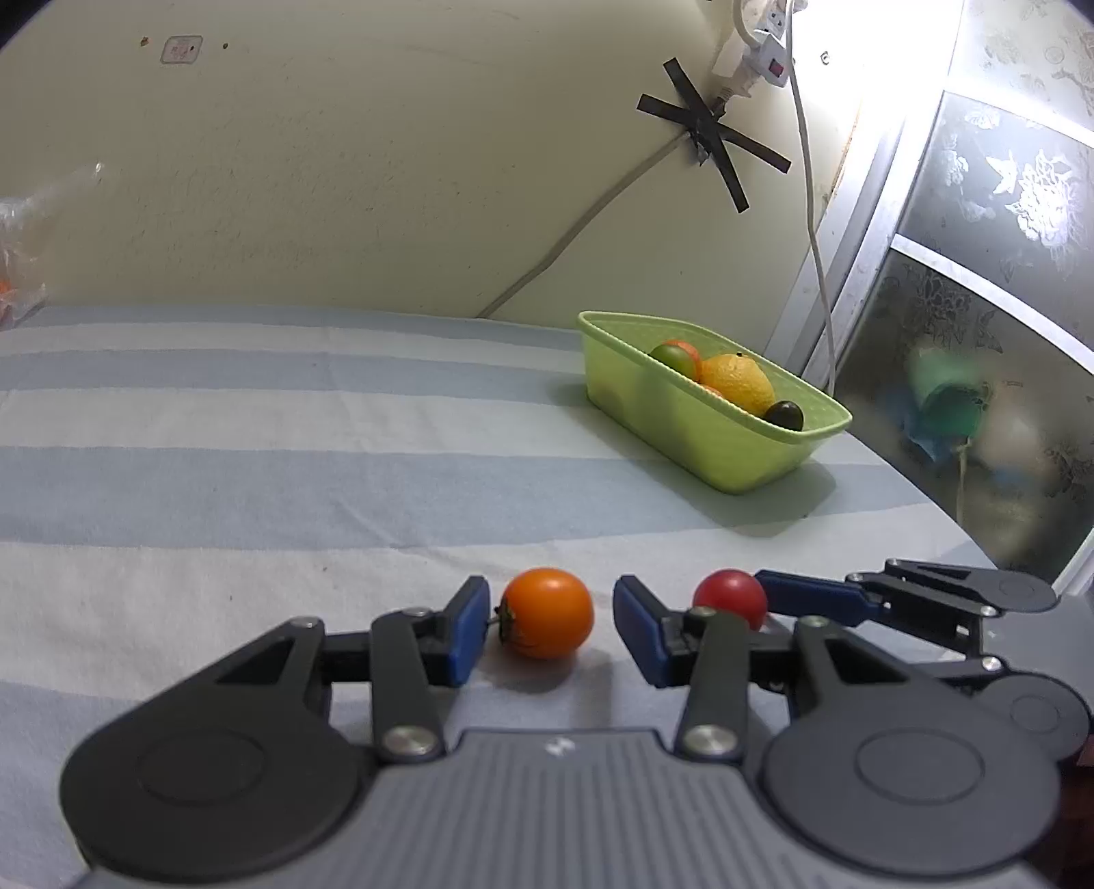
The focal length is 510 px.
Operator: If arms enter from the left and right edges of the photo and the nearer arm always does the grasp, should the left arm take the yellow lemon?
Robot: no
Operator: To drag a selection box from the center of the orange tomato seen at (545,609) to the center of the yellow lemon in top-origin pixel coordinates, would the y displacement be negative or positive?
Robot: negative
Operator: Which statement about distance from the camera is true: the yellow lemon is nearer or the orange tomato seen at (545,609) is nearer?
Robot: the orange tomato is nearer
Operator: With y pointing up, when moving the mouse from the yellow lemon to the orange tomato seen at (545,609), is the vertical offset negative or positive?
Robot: negative
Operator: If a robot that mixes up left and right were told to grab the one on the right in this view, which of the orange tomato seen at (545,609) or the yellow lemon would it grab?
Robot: the orange tomato
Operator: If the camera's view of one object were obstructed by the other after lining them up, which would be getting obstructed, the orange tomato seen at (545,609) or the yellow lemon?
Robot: the yellow lemon
